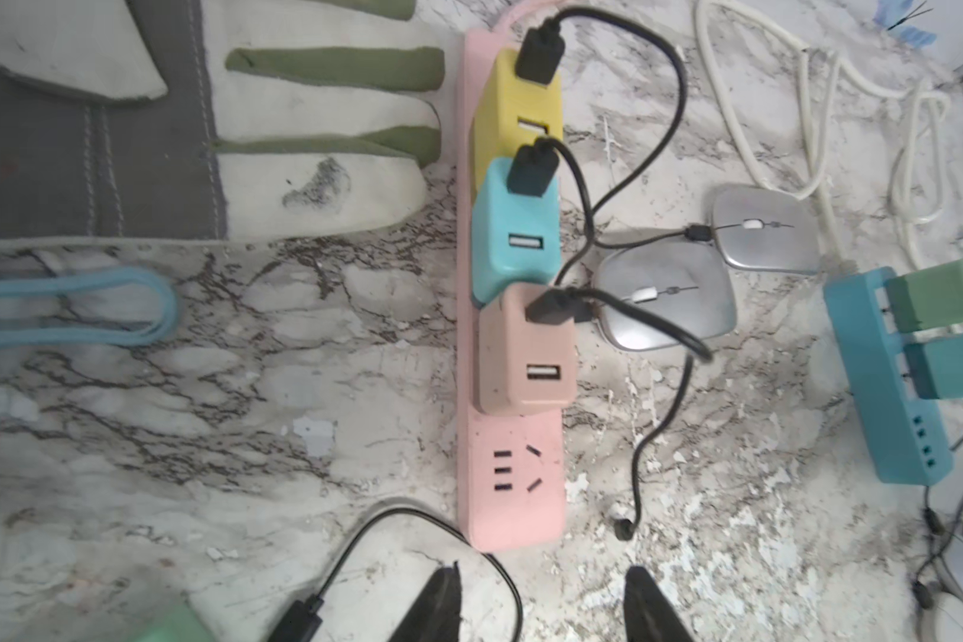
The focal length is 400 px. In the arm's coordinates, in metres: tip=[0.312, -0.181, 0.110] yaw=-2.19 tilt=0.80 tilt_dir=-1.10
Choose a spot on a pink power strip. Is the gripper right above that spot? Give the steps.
Pink power strip: at (510, 481)
Spot straight below the gripper: (445, 521)
Offset right in the image: about 0.022 m
Offset up in the image: about 0.018 m
Image right, in the arm's axes = (cos(yaw), sin(yaw)) = (cos(-2.19), sin(-2.19)) = (-0.580, -0.814)
Image up, in the arm's axes = (-sin(yaw), cos(yaw)) = (0.814, -0.580)
Move = offset right * image right + offset up * image up = 0.022 * (-0.580, -0.814) + 0.018 * (0.814, -0.580) = (0.002, -0.028) m
Target = tip + move = (0.312, -0.181) + (0.002, -0.028) = (0.314, -0.209) m
Length of the move = sqrt(0.002^2 + (-0.028)^2) = 0.028 m
Lined up (within 0.02 m)? 0.028 >= 0.02, so no
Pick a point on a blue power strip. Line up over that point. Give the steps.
Blue power strip: at (882, 375)
Spot straight below the gripper: (445, 521)
Offset right in the image: about 0.327 m
Offset up in the image: about 0.083 m
Image right, in the arm's axes = (cos(yaw), sin(yaw)) = (cos(-2.19), sin(-2.19)) = (-0.580, -0.814)
Image up, in the arm's axes = (-sin(yaw), cos(yaw)) = (0.814, -0.580)
Move = offset right * image right + offset up * image up = 0.327 * (-0.580, -0.814) + 0.083 * (0.814, -0.580) = (-0.122, -0.314) m
Target = tip + move = (0.312, -0.181) + (-0.122, -0.314) = (0.190, -0.495) m
Length of the move = sqrt((-0.122)^2 + (-0.314)^2) = 0.337 m
Lined up before moving (within 0.02 m)? 0.337 >= 0.02, so no
